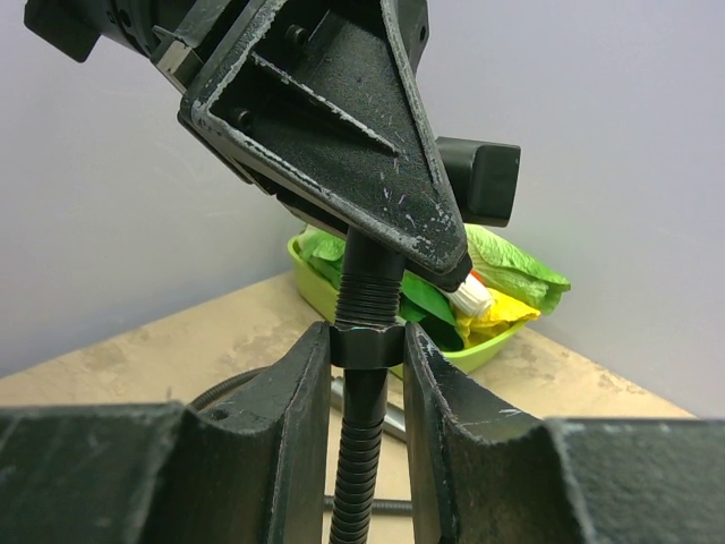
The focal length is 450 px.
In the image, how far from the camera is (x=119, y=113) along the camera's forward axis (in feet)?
1.596

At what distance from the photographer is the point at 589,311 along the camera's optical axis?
2.345 feet

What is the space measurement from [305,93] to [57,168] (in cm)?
46.4

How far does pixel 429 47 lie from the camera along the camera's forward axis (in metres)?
0.750

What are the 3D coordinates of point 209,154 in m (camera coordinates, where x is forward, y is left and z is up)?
(0.595, 0.218, 0.166)

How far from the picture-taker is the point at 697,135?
56.9 centimetres

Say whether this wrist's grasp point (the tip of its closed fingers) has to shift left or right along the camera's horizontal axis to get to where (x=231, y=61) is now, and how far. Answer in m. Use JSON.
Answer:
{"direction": "left", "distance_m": 0.037}

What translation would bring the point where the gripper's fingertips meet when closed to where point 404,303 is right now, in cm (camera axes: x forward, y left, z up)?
(44.2, -4.6, -1.4)

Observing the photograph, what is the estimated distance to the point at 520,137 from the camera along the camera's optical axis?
27.69 inches

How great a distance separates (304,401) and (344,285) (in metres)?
0.056

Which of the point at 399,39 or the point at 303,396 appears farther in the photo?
the point at 399,39

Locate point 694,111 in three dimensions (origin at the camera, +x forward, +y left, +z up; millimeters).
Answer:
(563, -414, 214)

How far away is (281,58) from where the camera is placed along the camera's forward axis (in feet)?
0.423

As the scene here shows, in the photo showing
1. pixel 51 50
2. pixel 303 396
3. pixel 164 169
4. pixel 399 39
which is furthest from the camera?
pixel 164 169

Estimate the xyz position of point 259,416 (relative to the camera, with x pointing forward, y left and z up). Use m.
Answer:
(0.073, 0.018, -0.023)

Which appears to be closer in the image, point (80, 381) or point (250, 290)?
point (80, 381)

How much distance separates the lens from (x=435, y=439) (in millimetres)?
77

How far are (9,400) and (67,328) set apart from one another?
0.370 feet

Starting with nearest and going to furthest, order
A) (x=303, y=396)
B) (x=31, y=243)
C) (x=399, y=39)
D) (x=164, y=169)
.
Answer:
(x=303, y=396) → (x=399, y=39) → (x=31, y=243) → (x=164, y=169)

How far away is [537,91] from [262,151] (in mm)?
665

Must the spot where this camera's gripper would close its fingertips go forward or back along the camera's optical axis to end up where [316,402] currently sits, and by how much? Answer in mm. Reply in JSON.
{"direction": "back", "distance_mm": 44}

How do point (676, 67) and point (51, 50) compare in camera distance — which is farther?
point (676, 67)

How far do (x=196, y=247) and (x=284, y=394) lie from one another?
0.613 metres

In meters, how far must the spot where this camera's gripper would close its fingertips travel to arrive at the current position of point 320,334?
0.024

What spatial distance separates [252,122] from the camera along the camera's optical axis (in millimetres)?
130

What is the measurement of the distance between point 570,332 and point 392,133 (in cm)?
71.2

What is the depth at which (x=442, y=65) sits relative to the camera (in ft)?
2.446
